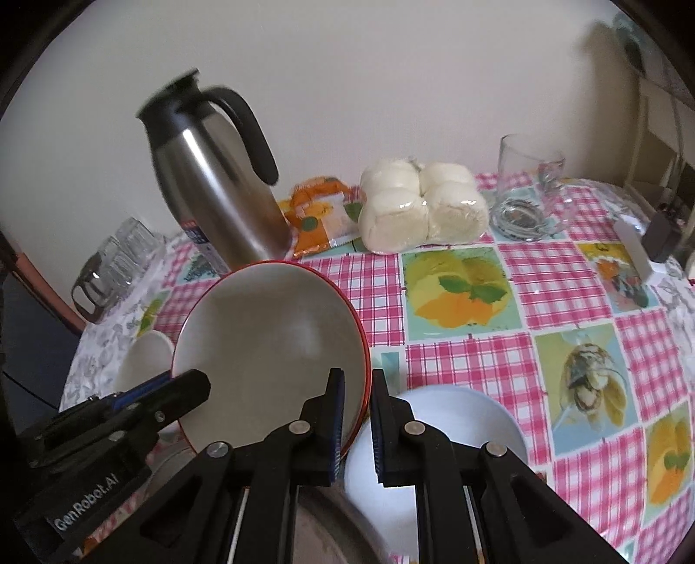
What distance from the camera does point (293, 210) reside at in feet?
1.154

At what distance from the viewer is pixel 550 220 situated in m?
0.257

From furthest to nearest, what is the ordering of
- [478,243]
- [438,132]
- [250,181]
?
[438,132], [478,243], [250,181]

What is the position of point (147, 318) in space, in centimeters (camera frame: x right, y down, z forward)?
(-34.6, 2.1, 35.3)

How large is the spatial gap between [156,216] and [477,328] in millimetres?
661

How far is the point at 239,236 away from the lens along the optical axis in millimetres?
289

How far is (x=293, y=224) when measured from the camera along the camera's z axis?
34.6cm

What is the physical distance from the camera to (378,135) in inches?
14.23

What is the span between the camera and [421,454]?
69mm

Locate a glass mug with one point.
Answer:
(526, 191)

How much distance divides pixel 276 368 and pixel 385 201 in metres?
0.193

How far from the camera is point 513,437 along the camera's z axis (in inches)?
5.09

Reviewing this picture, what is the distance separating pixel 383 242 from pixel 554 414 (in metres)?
0.245

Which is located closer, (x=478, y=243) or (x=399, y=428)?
(x=399, y=428)

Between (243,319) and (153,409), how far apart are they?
0.080 metres

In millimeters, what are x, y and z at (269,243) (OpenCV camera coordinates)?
(-106, -79, 324)

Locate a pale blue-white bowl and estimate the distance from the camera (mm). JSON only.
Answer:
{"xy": [456, 434], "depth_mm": 164}

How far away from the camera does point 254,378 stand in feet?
0.520
